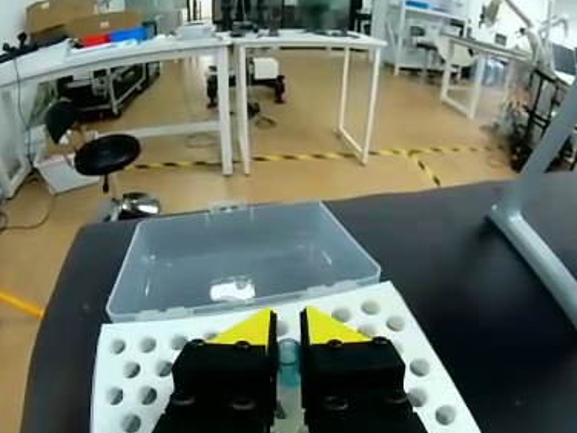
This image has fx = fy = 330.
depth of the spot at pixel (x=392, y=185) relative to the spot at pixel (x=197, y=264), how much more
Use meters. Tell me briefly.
My estimate is 1.54 metres.

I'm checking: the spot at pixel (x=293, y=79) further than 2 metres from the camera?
yes

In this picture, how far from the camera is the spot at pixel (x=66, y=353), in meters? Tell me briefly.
0.16 metres, roughly.

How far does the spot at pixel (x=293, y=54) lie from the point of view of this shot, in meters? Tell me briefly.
4.68 metres, roughly.

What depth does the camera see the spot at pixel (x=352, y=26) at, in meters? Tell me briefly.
That's 5.04 metres.

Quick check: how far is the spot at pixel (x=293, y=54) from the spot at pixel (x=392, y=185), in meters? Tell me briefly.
~3.79 metres

